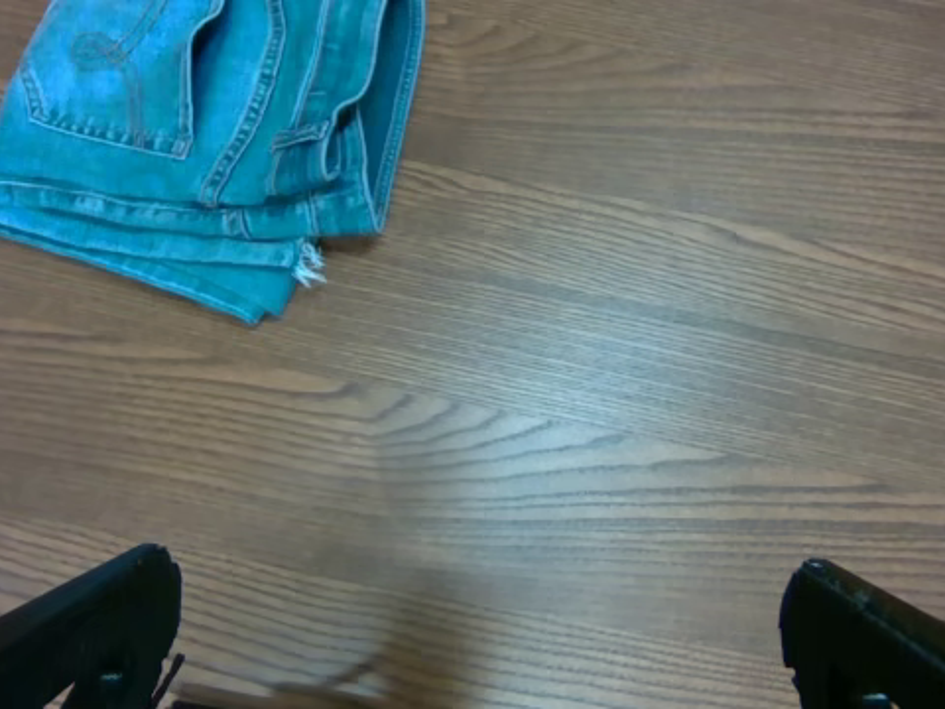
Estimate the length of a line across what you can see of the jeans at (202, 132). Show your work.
Physical size ≈ 25.9 cm
Edges: (8, 89), (392, 174)
Size in the image = √((392 − 8)² + (174 − 89)²) = 393 px
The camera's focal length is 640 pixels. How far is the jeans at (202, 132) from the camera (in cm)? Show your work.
Depth = focal length × physical size ÷ size in the image = 640 × 25.9 ÷ 393 = 42.2 cm
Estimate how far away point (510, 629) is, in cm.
39.5
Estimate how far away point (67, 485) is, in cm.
39.8
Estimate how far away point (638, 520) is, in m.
0.41
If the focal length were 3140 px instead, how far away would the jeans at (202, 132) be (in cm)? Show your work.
Depth = focal length × physical size ÷ size in the image = 3140 × 25.9 ÷ 393 = 206.9 cm
